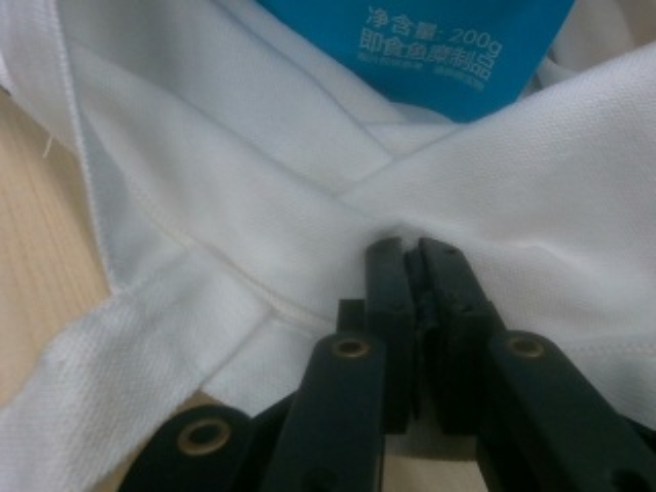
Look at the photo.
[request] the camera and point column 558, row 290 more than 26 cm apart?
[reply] no
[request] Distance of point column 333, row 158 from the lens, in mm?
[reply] roughly 121 mm
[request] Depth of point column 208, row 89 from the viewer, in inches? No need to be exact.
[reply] roughly 5 in
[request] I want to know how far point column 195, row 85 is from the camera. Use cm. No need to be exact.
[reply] roughly 13 cm
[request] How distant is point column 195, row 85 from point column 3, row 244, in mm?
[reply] roughly 66 mm
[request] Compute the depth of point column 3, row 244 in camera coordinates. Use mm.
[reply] roughly 125 mm
